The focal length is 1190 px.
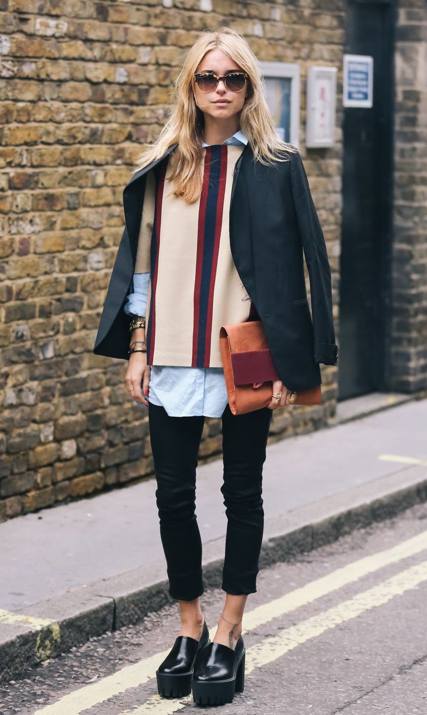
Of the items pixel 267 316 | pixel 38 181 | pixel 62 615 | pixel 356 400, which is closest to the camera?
pixel 267 316

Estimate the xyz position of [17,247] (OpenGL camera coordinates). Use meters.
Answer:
(-0.90, 0.51, -5.50)

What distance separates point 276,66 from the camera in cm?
709

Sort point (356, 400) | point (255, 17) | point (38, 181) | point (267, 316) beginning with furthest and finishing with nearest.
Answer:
point (356, 400) → point (255, 17) → point (38, 181) → point (267, 316)

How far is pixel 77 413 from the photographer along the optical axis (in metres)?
5.97

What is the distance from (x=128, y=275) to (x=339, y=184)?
14.1 ft

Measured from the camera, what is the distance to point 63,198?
574cm

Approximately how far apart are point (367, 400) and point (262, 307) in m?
5.10

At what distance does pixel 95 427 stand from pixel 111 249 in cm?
91

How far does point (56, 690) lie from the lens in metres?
3.97

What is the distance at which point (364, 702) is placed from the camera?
151 inches

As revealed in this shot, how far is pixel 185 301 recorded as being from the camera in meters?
3.69

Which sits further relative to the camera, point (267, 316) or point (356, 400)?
point (356, 400)

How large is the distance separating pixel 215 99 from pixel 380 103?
17.6 feet

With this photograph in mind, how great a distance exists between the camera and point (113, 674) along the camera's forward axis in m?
4.12

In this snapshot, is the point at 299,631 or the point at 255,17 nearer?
the point at 299,631

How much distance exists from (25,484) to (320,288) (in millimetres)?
2501

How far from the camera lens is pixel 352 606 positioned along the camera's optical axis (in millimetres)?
4883

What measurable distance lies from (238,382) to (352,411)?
4.75 metres

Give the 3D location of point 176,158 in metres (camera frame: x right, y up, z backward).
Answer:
(-0.12, 0.62, -3.71)

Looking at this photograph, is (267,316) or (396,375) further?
(396,375)

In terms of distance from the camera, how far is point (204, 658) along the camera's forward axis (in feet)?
12.3

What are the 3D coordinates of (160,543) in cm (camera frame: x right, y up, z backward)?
(-24, -84, -535)
